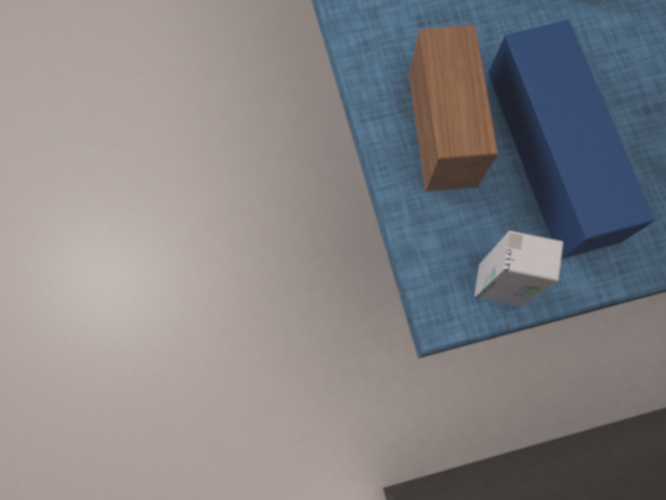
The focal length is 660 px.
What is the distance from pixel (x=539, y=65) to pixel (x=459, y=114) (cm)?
About 6.9 cm
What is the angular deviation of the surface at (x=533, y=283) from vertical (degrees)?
About 0°
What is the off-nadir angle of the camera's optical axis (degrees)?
About 16°
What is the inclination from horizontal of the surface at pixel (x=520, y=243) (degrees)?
About 0°
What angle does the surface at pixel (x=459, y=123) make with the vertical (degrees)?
About 90°
